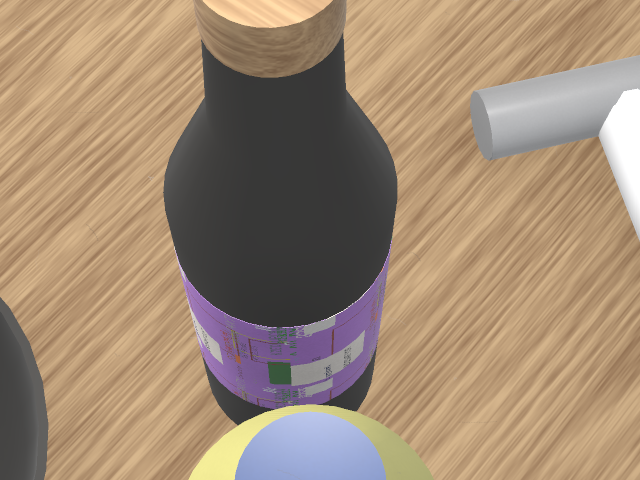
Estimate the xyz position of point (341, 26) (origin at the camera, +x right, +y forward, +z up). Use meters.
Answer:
(0.004, 0.240, 0.042)

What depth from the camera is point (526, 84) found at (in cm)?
46.0

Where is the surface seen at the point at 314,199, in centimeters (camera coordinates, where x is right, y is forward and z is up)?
(-0.1, 28.1, 0.9)

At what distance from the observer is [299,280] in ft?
0.980

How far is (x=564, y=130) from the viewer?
45.8 centimetres

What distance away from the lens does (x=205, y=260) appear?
0.302 metres

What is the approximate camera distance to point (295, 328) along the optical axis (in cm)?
32.4

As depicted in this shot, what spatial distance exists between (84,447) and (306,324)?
0.457 feet

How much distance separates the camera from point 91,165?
0.472 metres

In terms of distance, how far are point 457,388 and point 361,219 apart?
0.512 ft

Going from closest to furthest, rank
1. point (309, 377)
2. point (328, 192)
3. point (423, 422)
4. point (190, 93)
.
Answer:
1. point (328, 192)
2. point (309, 377)
3. point (423, 422)
4. point (190, 93)

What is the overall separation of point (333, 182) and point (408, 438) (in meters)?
0.171

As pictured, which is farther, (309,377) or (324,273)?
(309,377)

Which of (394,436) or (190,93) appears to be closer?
(394,436)

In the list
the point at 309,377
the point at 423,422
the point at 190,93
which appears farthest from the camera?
the point at 190,93

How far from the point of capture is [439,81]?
48.9 cm

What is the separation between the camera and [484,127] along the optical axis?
1.512ft

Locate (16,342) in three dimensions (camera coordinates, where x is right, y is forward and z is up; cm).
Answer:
(-9.7, 39.4, -3.3)

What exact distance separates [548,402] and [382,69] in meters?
0.149

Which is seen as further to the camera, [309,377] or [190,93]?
[190,93]

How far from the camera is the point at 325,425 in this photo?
0.807ft

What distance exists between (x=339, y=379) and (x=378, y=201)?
0.308 ft

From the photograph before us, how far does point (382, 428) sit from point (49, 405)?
0.174 m
